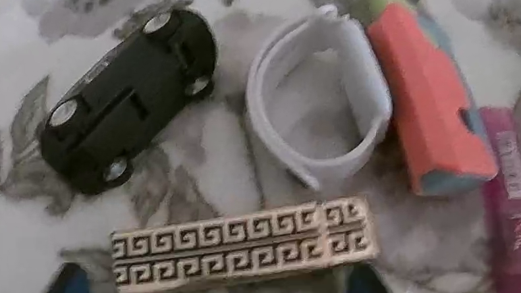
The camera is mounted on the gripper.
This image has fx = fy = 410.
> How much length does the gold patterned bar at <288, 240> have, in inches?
3.2 in
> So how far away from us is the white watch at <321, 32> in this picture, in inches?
5.3 in
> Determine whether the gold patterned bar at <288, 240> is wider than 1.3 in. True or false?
false
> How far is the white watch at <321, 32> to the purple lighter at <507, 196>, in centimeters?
9.1 cm
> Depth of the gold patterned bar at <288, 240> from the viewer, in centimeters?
11.5 cm
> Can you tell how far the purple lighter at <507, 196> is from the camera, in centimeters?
11.7 cm
